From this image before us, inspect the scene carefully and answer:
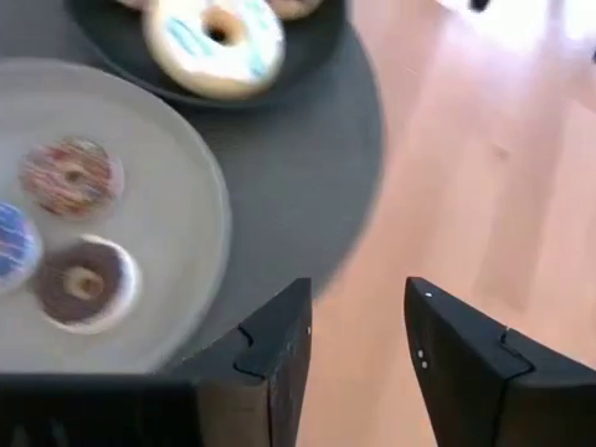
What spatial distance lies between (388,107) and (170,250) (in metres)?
0.196

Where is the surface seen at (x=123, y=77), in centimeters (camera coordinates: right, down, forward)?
(-11.4, -9.6, 27.3)

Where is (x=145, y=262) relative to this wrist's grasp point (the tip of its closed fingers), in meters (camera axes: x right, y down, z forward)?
(-0.107, 0.003, 0.135)

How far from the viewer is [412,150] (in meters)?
0.310

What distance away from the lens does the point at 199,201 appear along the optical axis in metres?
0.259

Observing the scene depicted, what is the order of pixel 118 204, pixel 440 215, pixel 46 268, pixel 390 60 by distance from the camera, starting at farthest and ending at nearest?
pixel 390 60, pixel 440 215, pixel 118 204, pixel 46 268

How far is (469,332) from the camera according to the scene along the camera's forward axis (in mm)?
71

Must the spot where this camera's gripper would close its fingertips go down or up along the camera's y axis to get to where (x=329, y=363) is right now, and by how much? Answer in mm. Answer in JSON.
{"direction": "down", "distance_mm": 68}

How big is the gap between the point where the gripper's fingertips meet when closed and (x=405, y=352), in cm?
17.8

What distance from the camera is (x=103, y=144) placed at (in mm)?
257

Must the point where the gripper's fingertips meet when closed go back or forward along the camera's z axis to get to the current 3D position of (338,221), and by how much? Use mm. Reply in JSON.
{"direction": "forward", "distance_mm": 171}

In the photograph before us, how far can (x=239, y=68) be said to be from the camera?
0.847 feet

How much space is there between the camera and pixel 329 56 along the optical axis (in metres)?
0.292

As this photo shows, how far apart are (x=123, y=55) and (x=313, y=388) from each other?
9.48 inches

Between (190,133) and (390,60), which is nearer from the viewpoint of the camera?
(190,133)

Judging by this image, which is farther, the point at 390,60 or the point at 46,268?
the point at 390,60

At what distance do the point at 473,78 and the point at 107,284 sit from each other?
0.329m

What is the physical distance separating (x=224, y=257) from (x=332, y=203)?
0.086 m

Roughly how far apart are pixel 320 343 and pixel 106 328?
0.410ft

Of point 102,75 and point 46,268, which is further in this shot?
point 102,75

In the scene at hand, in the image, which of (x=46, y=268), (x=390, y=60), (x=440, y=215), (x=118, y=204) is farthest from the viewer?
(x=390, y=60)

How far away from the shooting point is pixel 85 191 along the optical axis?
0.234 m

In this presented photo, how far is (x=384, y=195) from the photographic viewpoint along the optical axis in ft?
0.962

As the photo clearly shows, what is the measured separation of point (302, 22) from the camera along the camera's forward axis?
30.5 centimetres

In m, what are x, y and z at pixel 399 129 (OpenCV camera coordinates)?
(0.080, -0.074, 0.313)

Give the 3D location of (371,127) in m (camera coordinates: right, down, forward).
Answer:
(0.057, -0.074, 0.307)

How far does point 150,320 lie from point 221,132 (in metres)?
0.130
